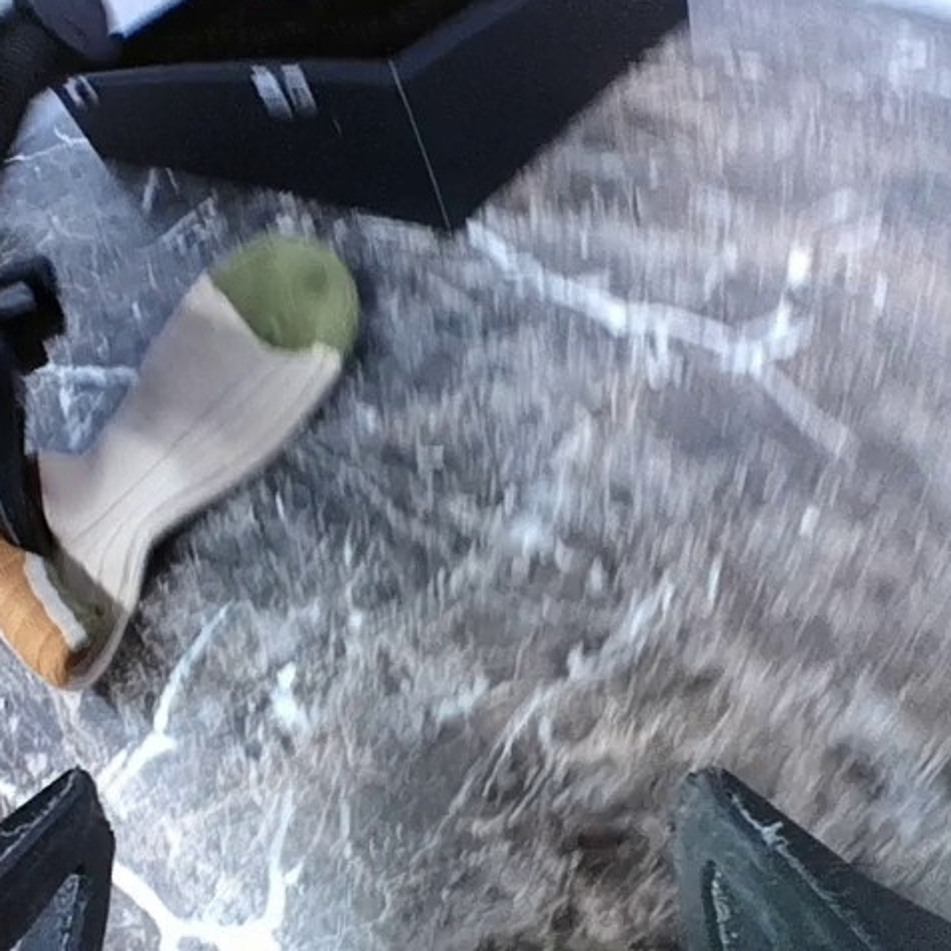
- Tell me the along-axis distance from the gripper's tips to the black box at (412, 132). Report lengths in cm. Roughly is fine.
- 19 centimetres
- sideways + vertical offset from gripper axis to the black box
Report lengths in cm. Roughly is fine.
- Right 1 centimetre, up 10 centimetres
